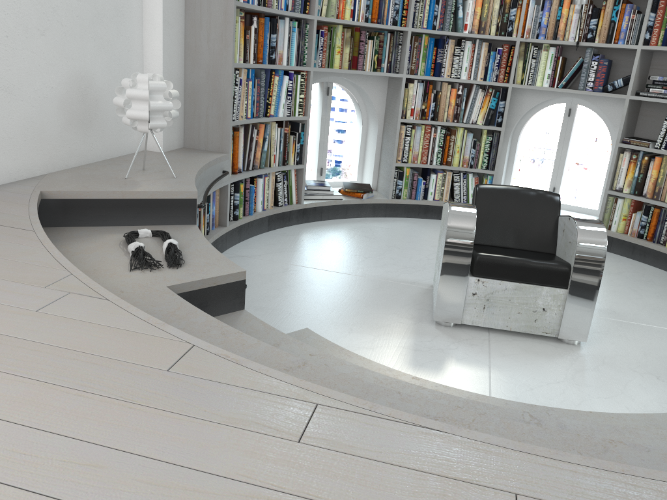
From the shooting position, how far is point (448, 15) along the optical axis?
16.1 feet

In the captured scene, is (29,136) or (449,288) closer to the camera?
(29,136)

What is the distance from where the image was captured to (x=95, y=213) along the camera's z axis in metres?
2.70

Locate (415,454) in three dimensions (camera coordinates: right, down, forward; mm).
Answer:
(153, 411, 1071)

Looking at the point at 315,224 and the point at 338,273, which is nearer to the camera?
the point at 338,273

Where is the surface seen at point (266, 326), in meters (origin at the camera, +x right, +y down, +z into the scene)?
(-0.26, 0.37, 2.27)

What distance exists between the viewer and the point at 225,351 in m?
1.37

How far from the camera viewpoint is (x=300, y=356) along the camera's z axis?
6.79 feet

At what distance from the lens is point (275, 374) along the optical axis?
129 centimetres

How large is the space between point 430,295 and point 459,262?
1.95 feet

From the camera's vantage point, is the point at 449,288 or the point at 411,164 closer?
the point at 449,288

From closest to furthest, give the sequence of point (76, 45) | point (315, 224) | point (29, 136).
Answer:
1. point (29, 136)
2. point (76, 45)
3. point (315, 224)

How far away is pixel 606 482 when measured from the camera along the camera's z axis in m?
1.04

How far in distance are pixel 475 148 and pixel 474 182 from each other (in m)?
0.31

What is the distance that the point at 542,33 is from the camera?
15.9 feet

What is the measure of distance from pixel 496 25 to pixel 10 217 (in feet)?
13.7

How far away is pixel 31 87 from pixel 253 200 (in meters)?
1.88

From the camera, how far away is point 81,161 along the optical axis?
316 cm

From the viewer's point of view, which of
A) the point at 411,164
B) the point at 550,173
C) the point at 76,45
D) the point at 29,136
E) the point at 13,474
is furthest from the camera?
the point at 550,173

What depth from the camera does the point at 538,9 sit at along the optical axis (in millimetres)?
4801

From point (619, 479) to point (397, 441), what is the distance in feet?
1.33

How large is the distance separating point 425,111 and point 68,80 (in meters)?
3.08

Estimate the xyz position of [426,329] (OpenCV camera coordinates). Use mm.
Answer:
(510, 530, 3153)
